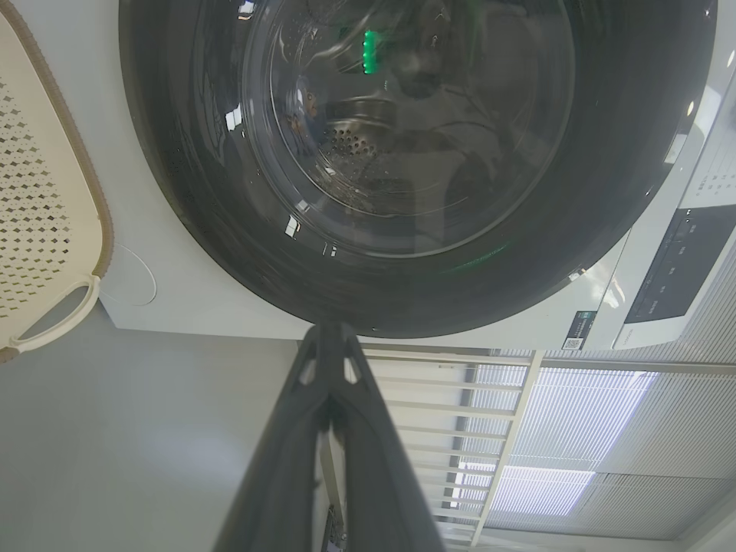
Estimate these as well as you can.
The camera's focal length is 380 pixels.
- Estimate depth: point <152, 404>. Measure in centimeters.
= 65.3
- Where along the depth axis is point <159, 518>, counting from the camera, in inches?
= 26.5
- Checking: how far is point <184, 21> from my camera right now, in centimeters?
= 27.3
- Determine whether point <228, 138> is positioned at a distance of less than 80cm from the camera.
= yes
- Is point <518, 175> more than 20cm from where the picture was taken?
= yes
